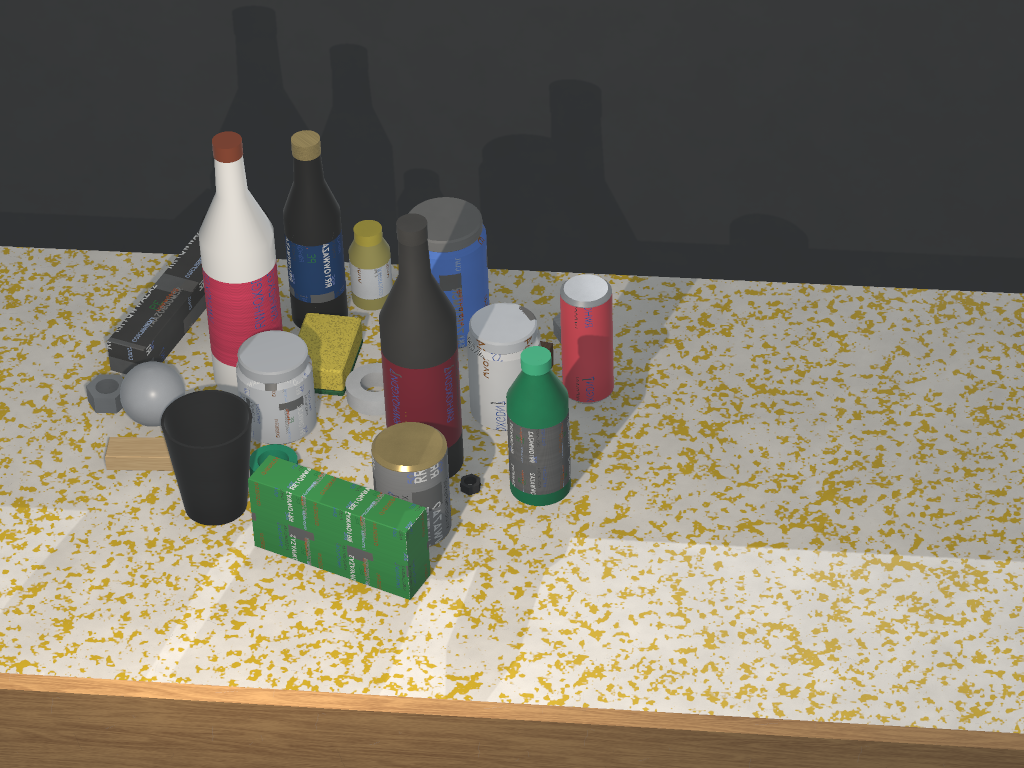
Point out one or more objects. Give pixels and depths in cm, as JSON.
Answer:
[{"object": "nut", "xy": [468, 487], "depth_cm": 365.3}, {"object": "bottle", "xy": [236, 263], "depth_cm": 367.7}]

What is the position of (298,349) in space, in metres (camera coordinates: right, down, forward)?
(-0.216, -0.035, 3.693)

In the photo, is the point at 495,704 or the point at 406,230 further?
the point at 406,230

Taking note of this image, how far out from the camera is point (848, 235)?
13.863 feet

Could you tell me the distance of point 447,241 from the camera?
147.50 inches

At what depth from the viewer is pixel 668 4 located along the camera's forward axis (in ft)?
13.29

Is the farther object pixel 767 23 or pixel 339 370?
pixel 767 23

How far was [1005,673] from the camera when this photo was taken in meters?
3.44

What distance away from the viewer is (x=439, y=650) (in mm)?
3488

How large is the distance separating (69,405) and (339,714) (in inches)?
28.62

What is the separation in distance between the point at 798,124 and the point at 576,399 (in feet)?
1.81

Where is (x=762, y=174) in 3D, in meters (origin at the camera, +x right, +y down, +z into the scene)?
(0.287, -0.240, 4.184)

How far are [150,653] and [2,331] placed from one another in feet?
1.76

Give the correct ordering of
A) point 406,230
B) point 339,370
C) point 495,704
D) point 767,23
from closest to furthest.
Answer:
1. point 495,704
2. point 406,230
3. point 339,370
4. point 767,23

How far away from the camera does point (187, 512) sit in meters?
3.64

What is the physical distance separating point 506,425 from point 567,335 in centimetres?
11.1

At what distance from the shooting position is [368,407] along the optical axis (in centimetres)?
375.3

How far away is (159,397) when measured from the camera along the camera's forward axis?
3.71 metres
